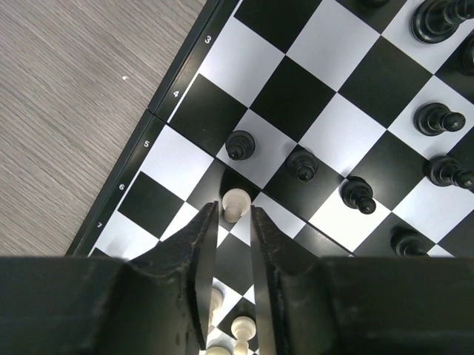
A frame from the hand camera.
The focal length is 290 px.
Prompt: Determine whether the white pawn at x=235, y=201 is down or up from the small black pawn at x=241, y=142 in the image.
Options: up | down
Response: down

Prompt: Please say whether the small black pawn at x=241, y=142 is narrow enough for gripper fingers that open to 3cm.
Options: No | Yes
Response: Yes

